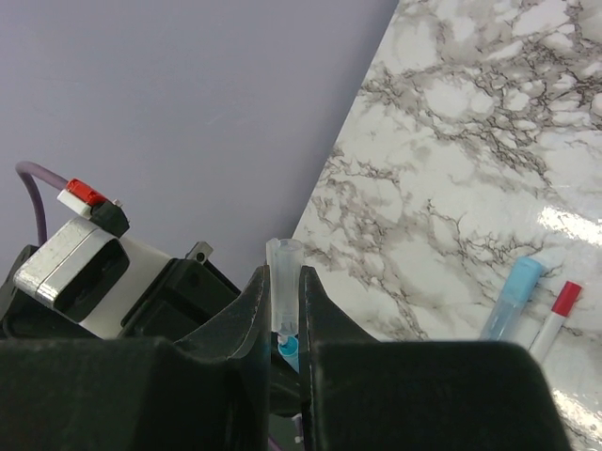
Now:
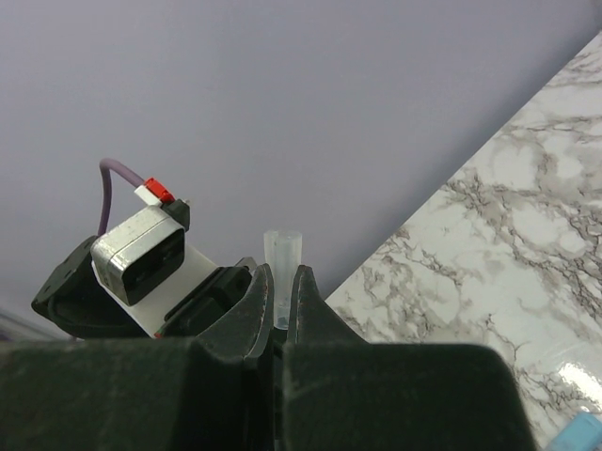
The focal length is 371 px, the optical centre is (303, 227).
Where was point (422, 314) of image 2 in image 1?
[373, 222]
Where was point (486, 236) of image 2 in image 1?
[408, 126]
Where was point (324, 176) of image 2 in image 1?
[240, 125]
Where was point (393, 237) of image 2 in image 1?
[330, 159]
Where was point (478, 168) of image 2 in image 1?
[385, 61]
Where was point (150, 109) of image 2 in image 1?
[29, 124]
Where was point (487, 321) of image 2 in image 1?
[428, 207]
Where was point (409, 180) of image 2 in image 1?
[326, 98]
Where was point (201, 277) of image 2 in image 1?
moved
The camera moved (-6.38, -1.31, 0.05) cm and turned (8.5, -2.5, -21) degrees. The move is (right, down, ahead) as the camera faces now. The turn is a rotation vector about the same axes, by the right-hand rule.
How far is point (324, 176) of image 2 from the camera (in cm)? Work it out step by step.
In image 1: (240, 125)
Lens distortion: small
Without the rotation = (240, 125) rotated by (-8.5, 2.5, 21) degrees = (287, 169)
Parallax in x = 287 − 324 = -37 px
Pixels from centre = 287 − 303 = -16 px
Depth = (focal length × move right − pixels from centre × move ahead) / parallax = (371 × (-6.38) − (-16) × 0.05) / (-37) = (-2366.98 − (-0.8)) / (-37) = -2366.18 / (-37) = 64.0 cm
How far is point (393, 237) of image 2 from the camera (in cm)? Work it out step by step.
In image 1: (330, 159)
Lens distortion: small
Without the rotation = (330, 159) rotated by (-8.5, 2.5, 21) degrees = (358, 230)
Parallax in x = 358 − 393 = -35 px
Pixels from centre = 358 − 303 = 55 px
Depth = (focal length × move right − pixels from centre × move ahead) / parallax = (371 × (-6.38) − 55 × 0.05) / (-35) = (-2366.98 − 2.75) / (-35) = -2369.73 / (-35) = 67.7 cm
